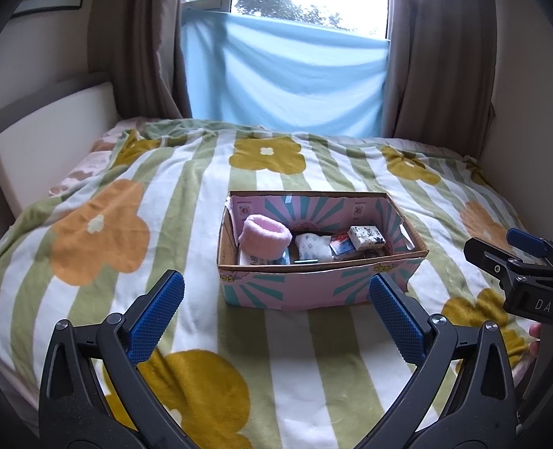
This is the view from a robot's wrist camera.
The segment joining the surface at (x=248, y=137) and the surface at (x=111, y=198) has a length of 55.0 centimeters.
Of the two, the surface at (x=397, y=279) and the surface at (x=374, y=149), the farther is the surface at (x=374, y=149).
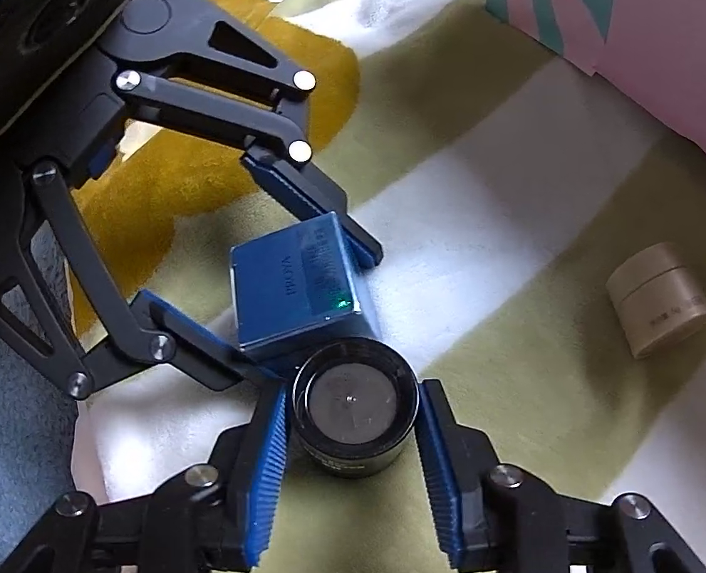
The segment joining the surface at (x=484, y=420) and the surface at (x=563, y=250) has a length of 6.6 centimeters.
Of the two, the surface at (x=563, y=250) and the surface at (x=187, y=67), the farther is the surface at (x=563, y=250).
